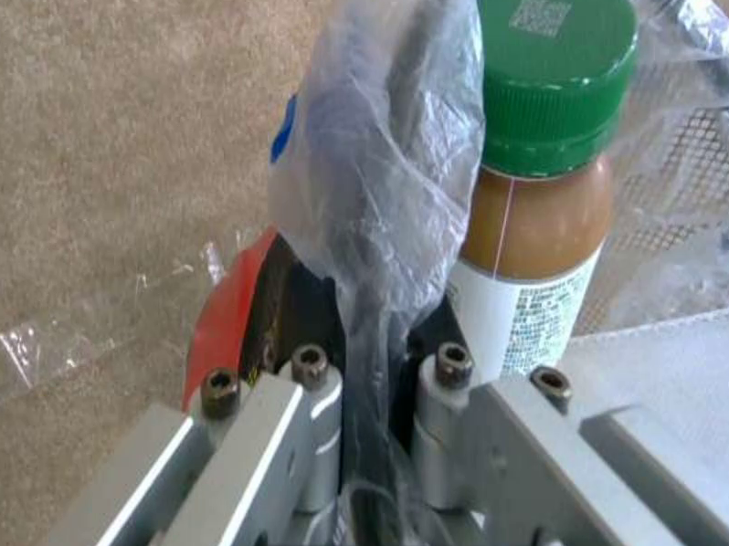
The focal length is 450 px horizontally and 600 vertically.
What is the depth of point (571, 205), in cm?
15.8
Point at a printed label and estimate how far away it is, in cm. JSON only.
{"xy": [541, 16], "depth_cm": 14.1}
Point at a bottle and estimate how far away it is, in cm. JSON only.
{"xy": [547, 119], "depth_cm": 13.9}
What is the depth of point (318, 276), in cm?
12.2
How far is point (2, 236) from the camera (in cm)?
39.0
